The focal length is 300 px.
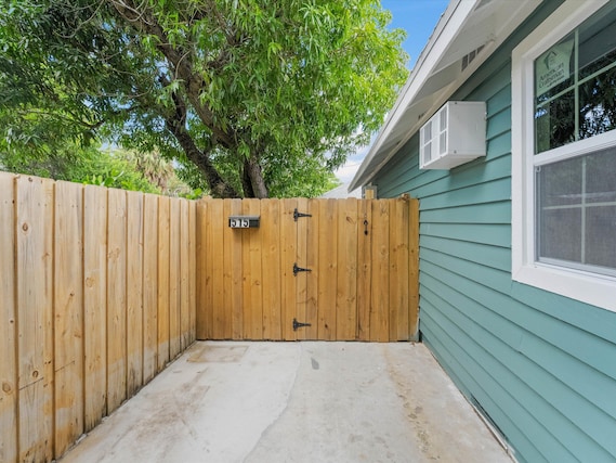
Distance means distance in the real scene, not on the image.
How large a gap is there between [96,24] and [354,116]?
12.7ft

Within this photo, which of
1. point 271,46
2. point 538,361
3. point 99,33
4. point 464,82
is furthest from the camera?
point 99,33

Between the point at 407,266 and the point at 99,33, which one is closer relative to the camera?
the point at 407,266

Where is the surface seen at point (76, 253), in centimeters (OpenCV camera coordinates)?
(-145, 14, 194)

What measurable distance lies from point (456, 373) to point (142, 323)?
8.76 feet

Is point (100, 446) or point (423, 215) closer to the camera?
point (100, 446)

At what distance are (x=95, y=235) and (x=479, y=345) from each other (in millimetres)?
2766

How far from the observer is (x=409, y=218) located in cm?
342

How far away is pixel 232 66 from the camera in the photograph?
3.37m

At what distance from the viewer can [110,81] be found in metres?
4.53

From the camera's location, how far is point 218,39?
10.9 feet

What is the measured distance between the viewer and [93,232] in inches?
81.8

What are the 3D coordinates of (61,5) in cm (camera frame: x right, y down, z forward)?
(-302, -277, 381)

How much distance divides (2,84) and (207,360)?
4801mm

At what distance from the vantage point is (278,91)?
3406 millimetres

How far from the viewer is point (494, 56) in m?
1.88

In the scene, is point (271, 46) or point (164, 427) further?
point (271, 46)

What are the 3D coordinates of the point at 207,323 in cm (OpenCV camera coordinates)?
(-118, 109, 358)

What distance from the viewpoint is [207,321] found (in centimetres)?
358

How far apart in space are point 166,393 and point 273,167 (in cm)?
558

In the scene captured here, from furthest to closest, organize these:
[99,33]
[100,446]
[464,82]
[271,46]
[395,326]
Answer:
1. [99,33]
2. [395,326]
3. [271,46]
4. [464,82]
5. [100,446]

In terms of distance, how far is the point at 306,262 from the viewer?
3486 millimetres

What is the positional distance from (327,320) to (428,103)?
2503mm
